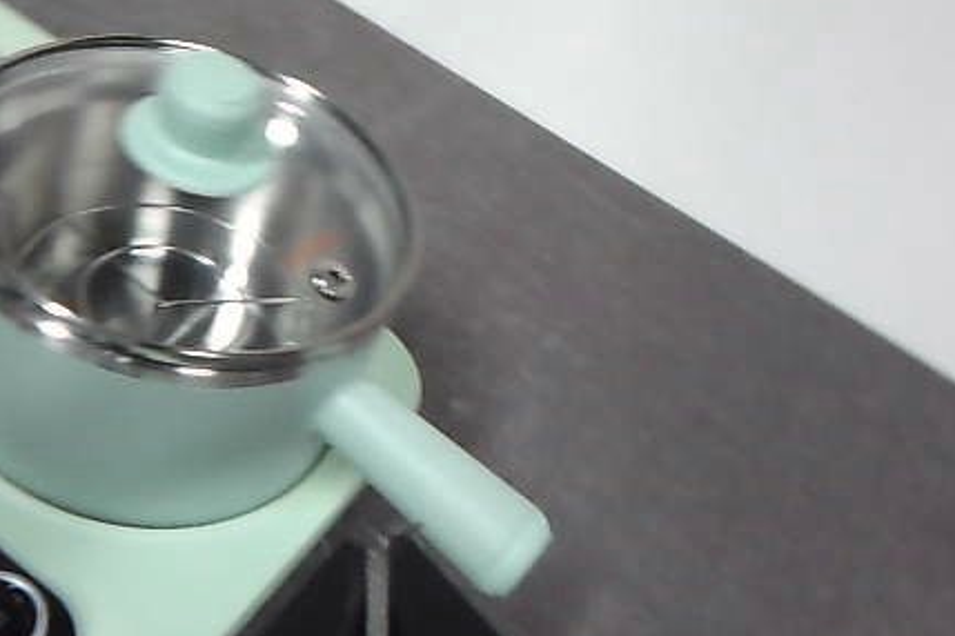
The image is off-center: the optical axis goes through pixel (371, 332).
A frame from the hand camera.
Using the camera axes x right, y down, z forward, what are the x, y, z coordinates of the lid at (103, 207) in centimetres? (-10.0, -4.6, 37.3)
Could you estimate how far the mint-green knob is from the gripper's fingertips in each direction? Please give signed x, y, z in centimetres, where the axes are x right, y down, z forward. (-5.5, -9.0, 18.1)
